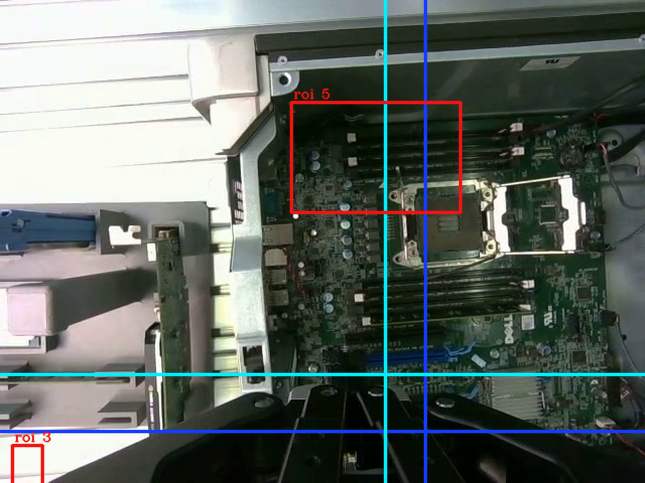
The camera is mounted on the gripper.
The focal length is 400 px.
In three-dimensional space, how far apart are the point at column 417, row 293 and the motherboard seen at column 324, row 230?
10.0 cm

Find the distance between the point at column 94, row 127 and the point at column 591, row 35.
39.0 cm

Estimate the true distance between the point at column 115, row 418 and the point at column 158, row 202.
19.5 cm

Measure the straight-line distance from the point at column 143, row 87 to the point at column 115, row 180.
9.1 cm

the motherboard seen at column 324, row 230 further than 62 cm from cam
no

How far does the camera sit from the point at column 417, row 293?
35.2 cm

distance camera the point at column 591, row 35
21.4 cm

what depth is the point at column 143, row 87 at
36.4 cm

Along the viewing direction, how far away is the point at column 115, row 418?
34.5 cm

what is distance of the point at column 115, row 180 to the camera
36.7 cm

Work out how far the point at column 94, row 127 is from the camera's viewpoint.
36.6 cm

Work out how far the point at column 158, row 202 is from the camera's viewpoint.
36.3 cm

